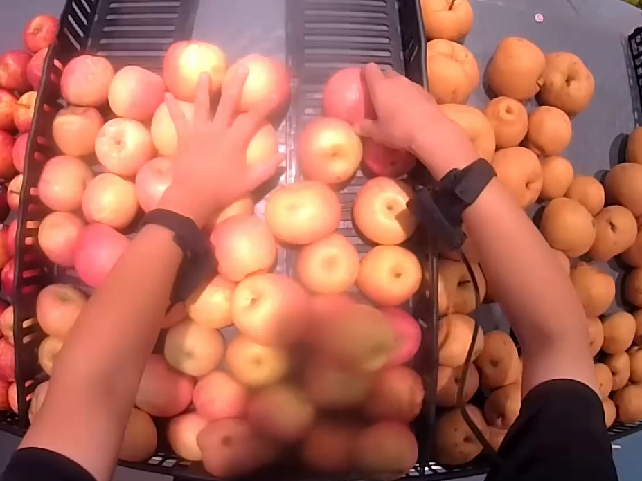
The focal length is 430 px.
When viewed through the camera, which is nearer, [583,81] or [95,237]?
[95,237]

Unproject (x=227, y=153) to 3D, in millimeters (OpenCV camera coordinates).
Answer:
(-104, -96, 461)

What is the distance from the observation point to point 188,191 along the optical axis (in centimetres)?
44.2

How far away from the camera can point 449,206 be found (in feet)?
1.265

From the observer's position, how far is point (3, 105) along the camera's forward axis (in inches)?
18.63

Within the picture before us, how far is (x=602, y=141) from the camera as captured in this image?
2.046 ft

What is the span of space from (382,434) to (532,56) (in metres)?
0.545

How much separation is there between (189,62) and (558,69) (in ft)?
1.770

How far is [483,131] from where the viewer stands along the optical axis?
1.667 ft

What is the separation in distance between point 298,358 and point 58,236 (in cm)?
34.9

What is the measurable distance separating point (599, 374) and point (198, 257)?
608 millimetres

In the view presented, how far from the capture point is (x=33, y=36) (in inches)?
18.48

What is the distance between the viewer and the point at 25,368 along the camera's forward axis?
449 millimetres

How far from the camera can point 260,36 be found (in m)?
0.584

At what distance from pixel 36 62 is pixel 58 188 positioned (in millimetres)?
201

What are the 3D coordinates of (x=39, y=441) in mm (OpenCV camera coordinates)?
(-186, 145, 220)

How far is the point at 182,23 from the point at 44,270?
42.8 cm

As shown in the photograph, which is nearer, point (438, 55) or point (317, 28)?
point (438, 55)

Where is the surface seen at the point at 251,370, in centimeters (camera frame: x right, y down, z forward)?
(-8.3, 16.2, 50.7)

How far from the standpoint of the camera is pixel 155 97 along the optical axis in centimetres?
49.7
